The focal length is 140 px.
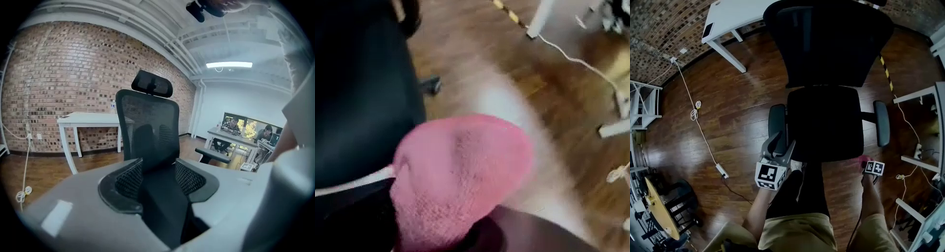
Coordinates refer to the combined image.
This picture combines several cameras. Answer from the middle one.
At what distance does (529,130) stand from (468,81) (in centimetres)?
35.4

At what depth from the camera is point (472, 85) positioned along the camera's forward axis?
684 mm

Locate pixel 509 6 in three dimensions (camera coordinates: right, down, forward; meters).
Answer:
(0.328, -0.815, 0.869)

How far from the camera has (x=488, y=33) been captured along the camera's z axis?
0.772m

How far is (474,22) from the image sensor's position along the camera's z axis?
2.563 ft

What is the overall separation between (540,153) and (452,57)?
0.616 metres

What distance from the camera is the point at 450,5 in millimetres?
795

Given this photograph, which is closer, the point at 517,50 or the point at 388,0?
the point at 388,0

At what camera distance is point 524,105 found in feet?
2.280

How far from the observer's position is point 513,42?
78.1 cm

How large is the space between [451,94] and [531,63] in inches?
18.53

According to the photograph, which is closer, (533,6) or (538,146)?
(538,146)

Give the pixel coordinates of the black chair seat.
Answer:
(334, 106)

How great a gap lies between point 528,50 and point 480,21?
0.333m

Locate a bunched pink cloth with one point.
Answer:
[461,172]

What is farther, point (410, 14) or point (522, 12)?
point (522, 12)

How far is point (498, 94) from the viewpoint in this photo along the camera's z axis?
691 mm

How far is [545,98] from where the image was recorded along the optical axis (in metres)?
0.717

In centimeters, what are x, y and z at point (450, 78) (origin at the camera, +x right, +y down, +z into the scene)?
(-10.0, -22.9, 67.6)
